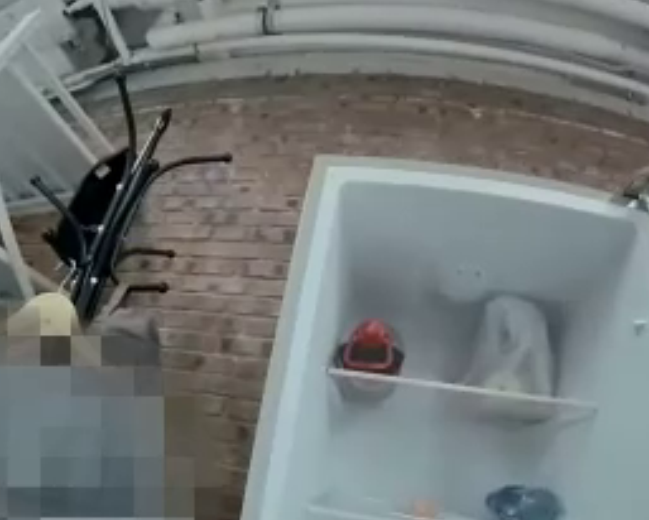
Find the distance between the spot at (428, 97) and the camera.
142.7 cm
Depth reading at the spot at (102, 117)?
169.2 cm
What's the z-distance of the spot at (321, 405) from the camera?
51.9 cm
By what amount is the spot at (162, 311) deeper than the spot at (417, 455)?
42.0 cm
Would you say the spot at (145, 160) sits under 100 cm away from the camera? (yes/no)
Yes
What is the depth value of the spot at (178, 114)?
157.6 cm
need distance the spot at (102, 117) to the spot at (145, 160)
123.6 cm
